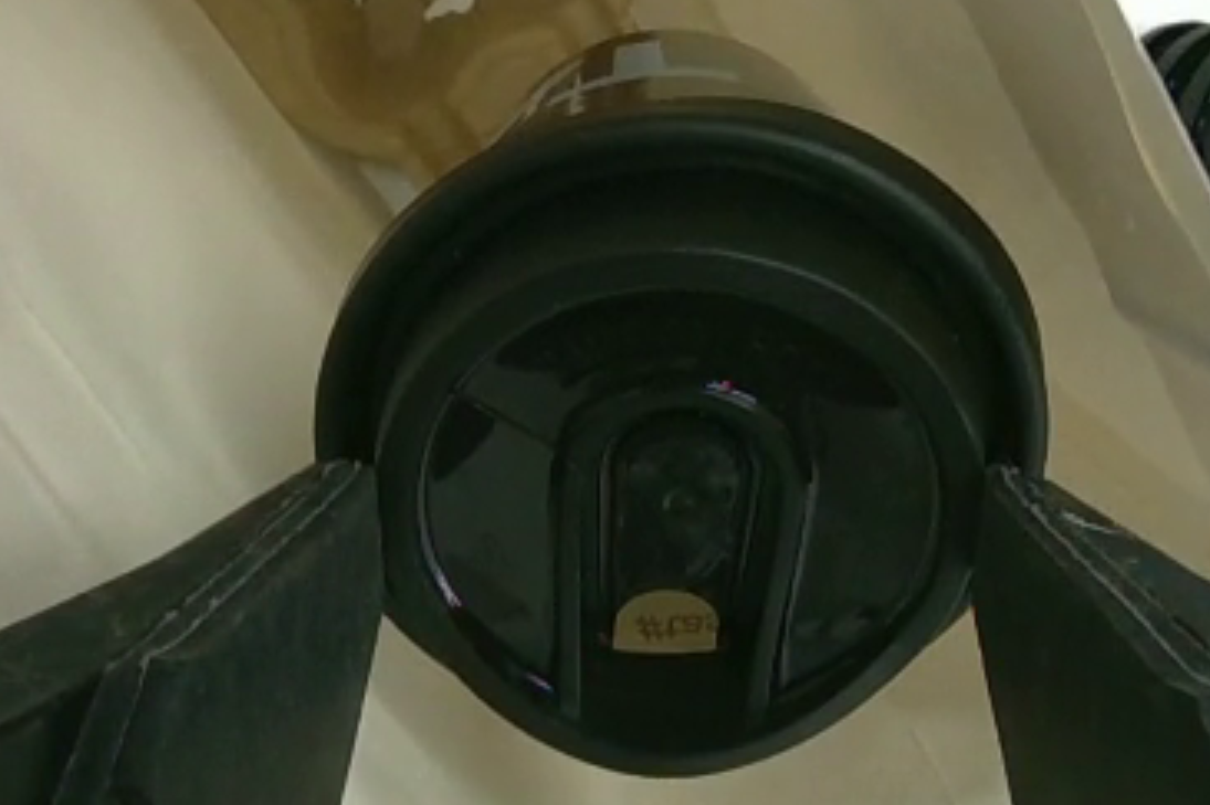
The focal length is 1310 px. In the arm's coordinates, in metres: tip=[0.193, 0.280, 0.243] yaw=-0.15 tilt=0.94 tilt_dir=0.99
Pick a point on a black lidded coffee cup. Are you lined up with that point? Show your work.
Black lidded coffee cup: pixel (681, 429)
Spot straight below the gripper: (653, 421)
Offset right in the picture ~ -0.002 m
Offset up in the picture ~ 0.001 m
Picture right, in the arm's axes = (cos(yaw), sin(yaw)) = (cos(-0.15), sin(-0.15)) = (0.989, -0.149)
Picture up, in the arm's axes = (-sin(yaw), cos(yaw)) = (0.149, 0.989)
Move = offset right * picture right + offset up * picture up = -0.002 * (0.989, -0.149) + 0.001 * (0.149, 0.989) = (-0.002, 0.001) m
New position = tip + move = (0.193, 0.280) + (-0.002, 0.001) = (0.191, 0.281) m
Length of the move = sqrt((-0.002)**2 + 0.001**2) = 0.002 m
Lined up (within 0.02 m)? 0.002 < 0.02, so yes
